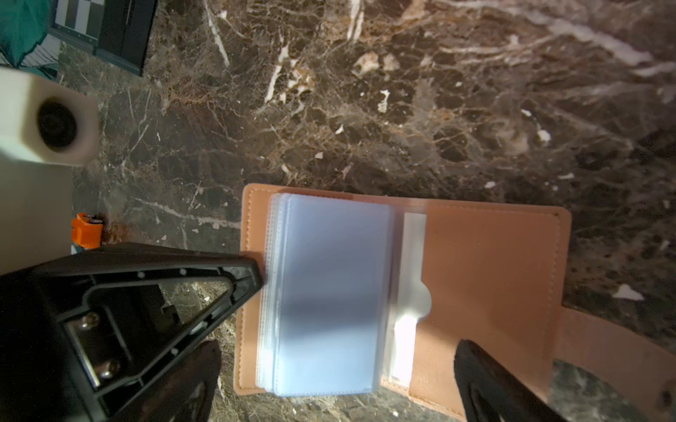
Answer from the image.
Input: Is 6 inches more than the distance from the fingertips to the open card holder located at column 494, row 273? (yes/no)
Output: yes
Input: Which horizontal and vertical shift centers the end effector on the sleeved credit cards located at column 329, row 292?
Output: 0.1 inches to the left; 0.2 inches up
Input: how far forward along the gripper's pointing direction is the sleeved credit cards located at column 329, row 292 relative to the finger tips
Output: about 1.1 inches
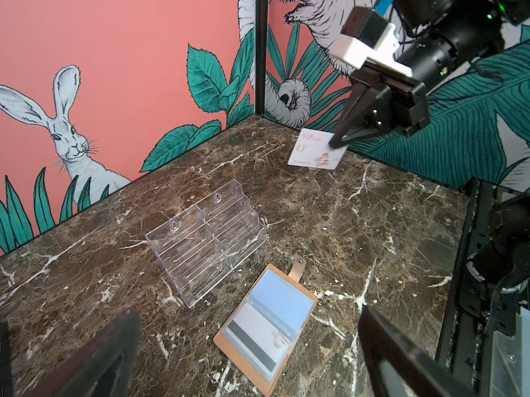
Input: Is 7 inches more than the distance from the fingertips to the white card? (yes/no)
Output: no
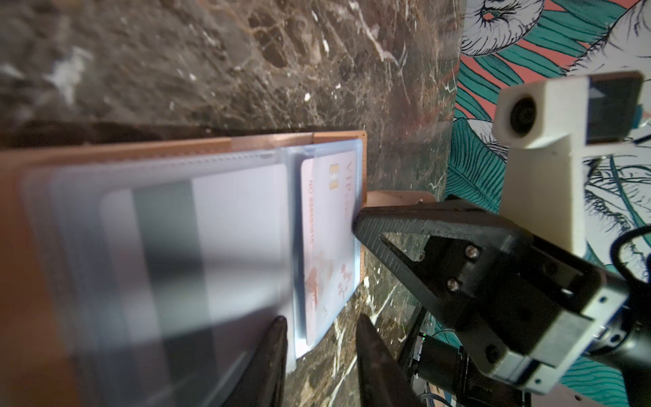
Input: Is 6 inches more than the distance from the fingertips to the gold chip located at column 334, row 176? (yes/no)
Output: yes
